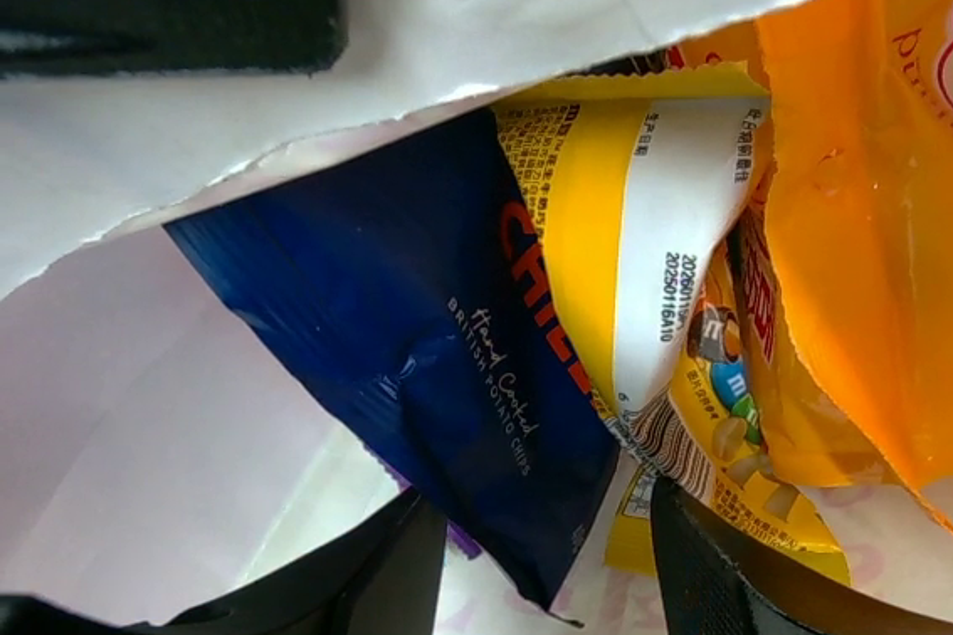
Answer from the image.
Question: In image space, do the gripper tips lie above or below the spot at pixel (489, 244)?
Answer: below

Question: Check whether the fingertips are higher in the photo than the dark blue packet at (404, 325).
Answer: no

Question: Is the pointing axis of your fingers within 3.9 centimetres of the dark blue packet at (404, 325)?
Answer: no

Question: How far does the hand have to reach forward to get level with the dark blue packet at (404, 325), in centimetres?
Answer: 0.5

